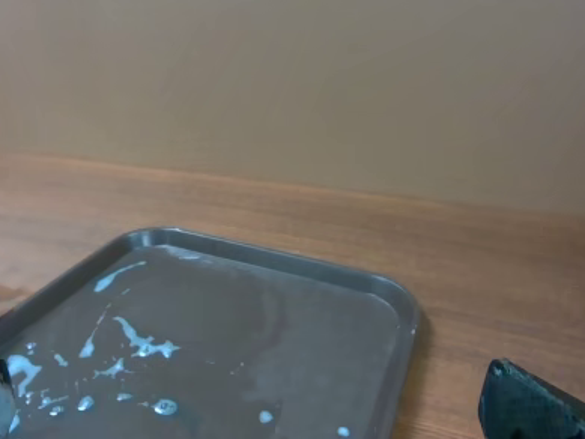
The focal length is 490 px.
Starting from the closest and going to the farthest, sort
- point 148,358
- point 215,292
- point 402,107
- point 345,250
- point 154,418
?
point 154,418 → point 148,358 → point 215,292 → point 345,250 → point 402,107

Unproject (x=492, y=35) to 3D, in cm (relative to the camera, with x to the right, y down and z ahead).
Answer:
(20.4, -18.9, 51.3)

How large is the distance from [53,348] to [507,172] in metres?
0.498

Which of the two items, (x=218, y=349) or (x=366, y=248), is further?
(x=366, y=248)

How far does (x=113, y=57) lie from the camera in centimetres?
63.9

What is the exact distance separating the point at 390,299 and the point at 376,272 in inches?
1.07

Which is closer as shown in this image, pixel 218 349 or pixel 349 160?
pixel 218 349

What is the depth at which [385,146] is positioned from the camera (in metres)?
0.597

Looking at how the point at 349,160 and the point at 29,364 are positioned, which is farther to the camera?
the point at 349,160

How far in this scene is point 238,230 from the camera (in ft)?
1.735

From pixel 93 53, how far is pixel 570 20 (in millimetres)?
565

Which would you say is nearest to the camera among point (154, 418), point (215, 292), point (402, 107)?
point (154, 418)

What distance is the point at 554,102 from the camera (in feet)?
1.731

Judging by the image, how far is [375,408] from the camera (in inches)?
12.78

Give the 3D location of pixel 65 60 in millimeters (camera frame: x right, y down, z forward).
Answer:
(-324, -227, 661)

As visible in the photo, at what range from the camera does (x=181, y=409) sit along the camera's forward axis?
1.030 feet

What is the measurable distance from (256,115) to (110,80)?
21.9cm

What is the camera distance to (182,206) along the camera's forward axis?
22.82 inches

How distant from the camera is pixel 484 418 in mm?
100

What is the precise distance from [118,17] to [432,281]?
50.1cm

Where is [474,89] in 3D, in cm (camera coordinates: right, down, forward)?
(19.5, -14.1, 54.1)

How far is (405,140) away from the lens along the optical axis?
1.929 ft

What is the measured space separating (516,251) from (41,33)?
66.3 cm
